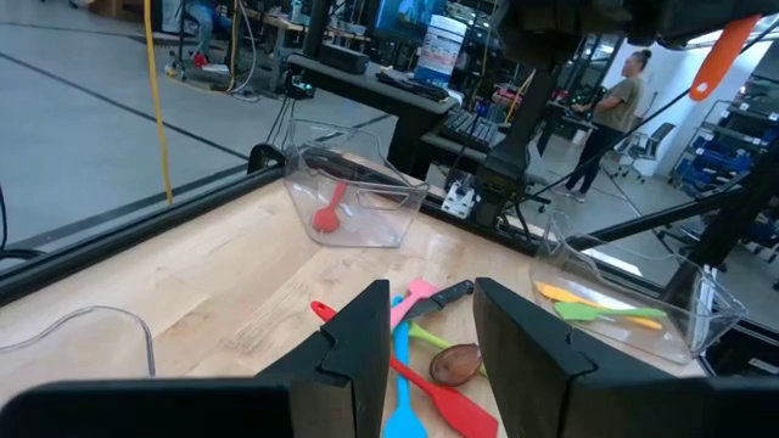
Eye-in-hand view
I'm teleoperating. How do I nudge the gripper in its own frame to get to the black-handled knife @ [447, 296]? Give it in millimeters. right 57; down 201; forward 340
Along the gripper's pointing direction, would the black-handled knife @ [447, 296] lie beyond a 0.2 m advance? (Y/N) Y
